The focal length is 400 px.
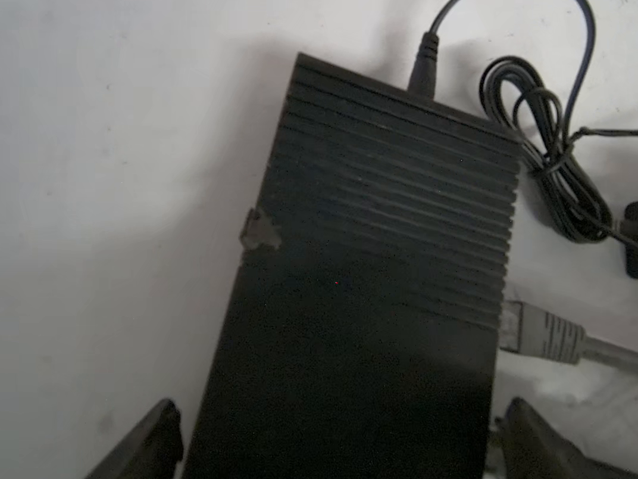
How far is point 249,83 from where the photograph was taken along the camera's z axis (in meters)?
0.120

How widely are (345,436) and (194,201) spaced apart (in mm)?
68

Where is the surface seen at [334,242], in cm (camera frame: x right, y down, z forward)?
(0.4, 0.0, 9.4)

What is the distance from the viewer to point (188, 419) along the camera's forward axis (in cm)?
11.1

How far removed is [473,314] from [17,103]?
13.0 cm

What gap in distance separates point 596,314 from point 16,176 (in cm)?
17.9

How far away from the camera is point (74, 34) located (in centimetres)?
11.3

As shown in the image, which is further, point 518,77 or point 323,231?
point 518,77

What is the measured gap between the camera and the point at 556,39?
14.3 centimetres

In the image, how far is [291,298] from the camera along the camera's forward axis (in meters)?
0.091

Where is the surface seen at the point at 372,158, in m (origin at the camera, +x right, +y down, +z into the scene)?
(0.013, -0.019, 0.097)

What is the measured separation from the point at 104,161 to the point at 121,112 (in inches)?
0.54

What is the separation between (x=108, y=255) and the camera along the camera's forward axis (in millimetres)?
110

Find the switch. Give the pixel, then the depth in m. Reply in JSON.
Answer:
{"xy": [365, 273], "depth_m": 0.094}

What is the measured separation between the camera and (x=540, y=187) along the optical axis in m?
0.130

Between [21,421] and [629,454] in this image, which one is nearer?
[21,421]

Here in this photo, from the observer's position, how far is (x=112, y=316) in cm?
10.9
